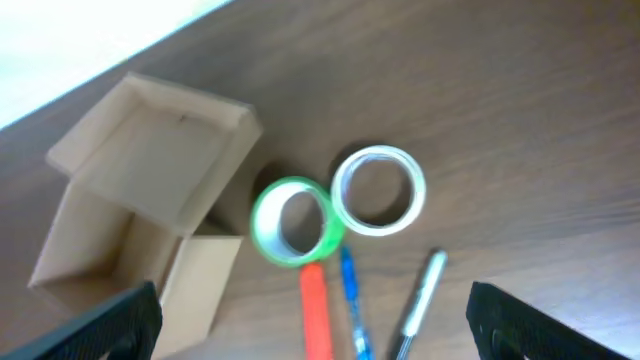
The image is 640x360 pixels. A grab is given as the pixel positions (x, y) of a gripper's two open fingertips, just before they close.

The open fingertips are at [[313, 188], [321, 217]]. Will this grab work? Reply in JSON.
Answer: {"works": false, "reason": "too_narrow"}

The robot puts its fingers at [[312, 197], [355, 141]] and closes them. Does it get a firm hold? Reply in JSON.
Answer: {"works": true}

